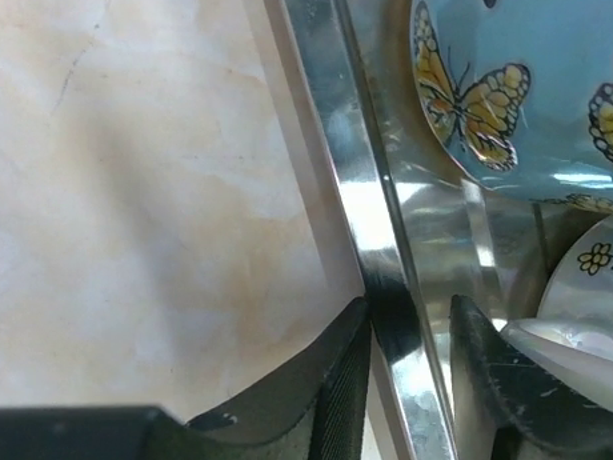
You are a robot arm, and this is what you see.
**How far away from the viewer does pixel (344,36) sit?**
Roughly 14.0 cm

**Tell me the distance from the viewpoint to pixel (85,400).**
Roughly 13.2 cm

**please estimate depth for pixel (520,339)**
Roughly 15.2 cm

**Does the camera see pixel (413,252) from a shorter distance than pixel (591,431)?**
No

